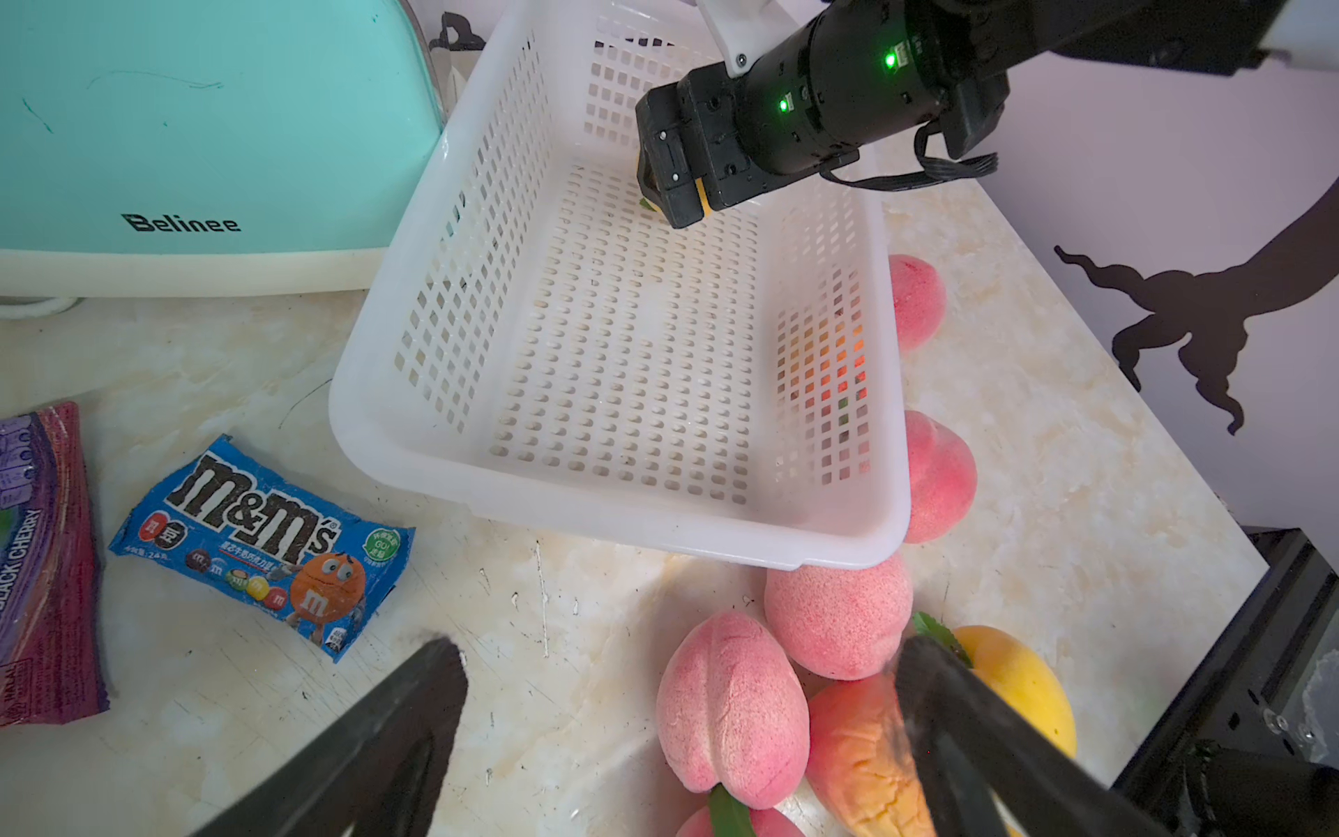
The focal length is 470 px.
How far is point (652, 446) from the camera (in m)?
0.313
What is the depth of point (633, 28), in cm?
34.0
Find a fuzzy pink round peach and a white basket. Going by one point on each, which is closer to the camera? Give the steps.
Fuzzy pink round peach: pixel (732, 710), depth ≈ 20.9 cm
White basket: pixel (597, 373), depth ≈ 32.1 cm
Comparison: 20.9 < 32.1
Closer to the camera: fuzzy pink round peach
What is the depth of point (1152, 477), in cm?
45.3
